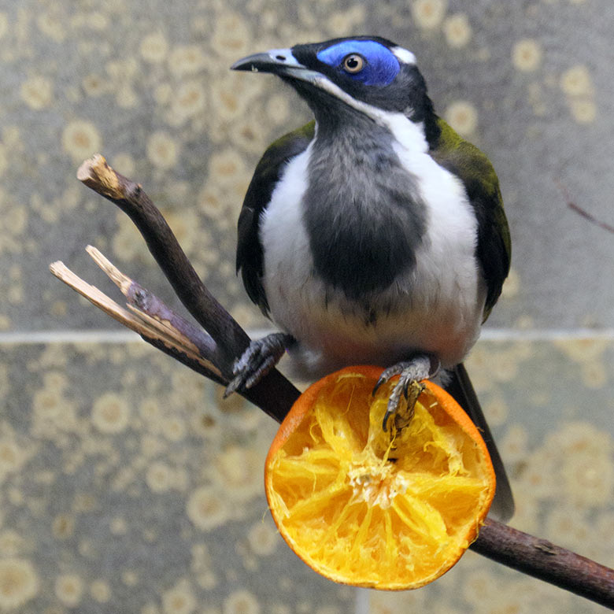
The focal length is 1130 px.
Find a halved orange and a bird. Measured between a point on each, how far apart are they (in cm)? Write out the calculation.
Halved orange: pixel (378, 483), depth ~ 36.2 cm
Bird: pixel (371, 228), depth ~ 38.5 cm
Gap in the image plane ~ 8.3 cm
Depth gap = 38.5 - 36.2 = 2.3 cm
Straight-line distance = sqrt(gap in the image plane**2 + depth gap**2) = sqrt(8.3**2 + 2.3**2) = 8.6 cm
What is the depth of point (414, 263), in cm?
38.7
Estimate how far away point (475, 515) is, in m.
0.35
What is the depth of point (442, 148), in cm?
41.1
